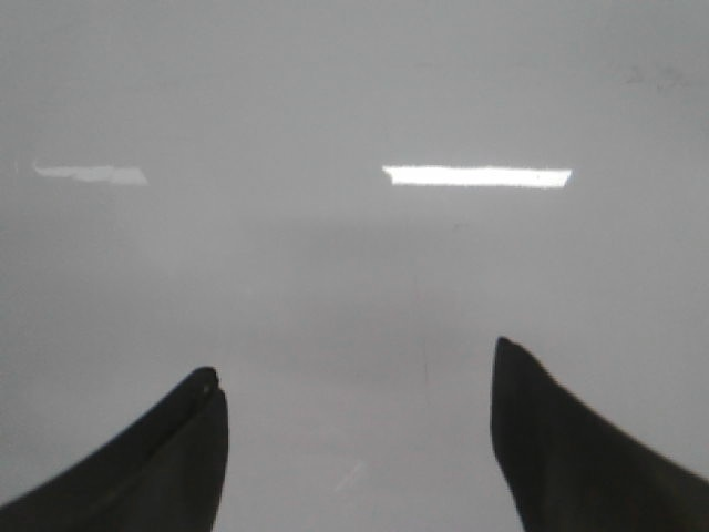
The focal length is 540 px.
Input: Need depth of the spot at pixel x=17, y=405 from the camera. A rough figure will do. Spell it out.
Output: three hundred ninety millimetres
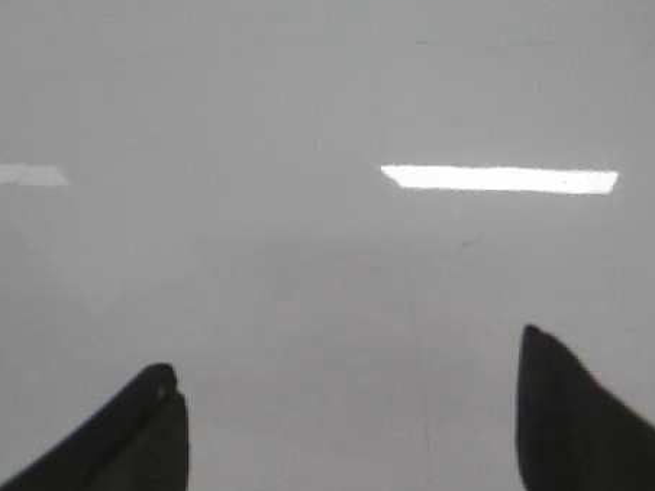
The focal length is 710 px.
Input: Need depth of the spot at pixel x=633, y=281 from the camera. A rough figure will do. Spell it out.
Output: three hundred thirty-seven millimetres
